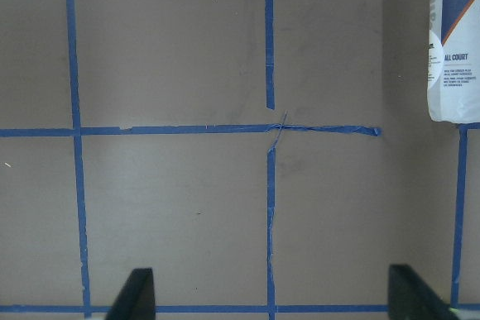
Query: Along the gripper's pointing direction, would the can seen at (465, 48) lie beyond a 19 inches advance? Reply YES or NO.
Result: NO
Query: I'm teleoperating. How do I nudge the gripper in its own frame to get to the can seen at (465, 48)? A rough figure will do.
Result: Right by 22 centimeters, up by 13 centimeters and forward by 26 centimeters
